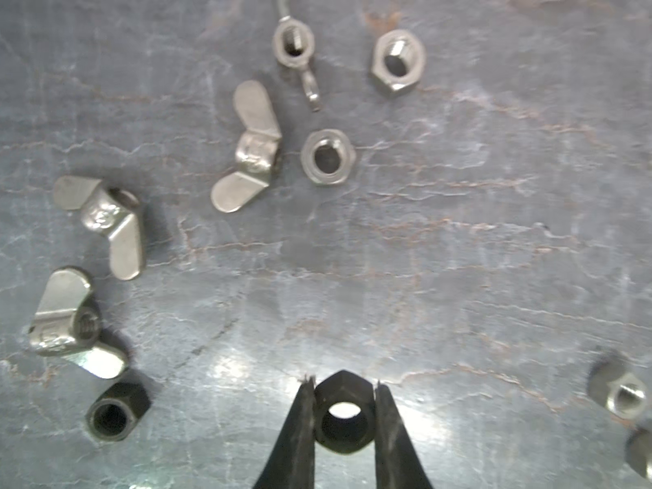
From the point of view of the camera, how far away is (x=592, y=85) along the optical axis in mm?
138

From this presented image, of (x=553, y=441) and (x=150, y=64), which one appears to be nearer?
(x=150, y=64)

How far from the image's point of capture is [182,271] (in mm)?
141

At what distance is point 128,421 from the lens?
0.443 ft

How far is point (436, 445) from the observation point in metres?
0.155

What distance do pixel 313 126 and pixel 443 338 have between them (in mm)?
127

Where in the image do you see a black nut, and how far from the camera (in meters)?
[343, 441], 0.091 meters

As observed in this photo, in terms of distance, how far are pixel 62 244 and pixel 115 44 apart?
0.091m

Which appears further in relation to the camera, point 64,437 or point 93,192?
point 64,437

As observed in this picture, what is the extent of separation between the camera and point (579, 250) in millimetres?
146

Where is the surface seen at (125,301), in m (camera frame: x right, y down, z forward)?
(-0.098, 0.026, 0.142)

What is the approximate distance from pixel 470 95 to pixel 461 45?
0.023m

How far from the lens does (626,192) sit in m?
0.144

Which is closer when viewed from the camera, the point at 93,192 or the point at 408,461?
the point at 408,461

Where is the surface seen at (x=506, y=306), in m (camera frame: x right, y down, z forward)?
(0.103, 0.033, 0.148)

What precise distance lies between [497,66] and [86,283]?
0.719 ft

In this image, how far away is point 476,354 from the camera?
150 millimetres

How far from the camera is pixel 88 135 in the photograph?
5.31 inches
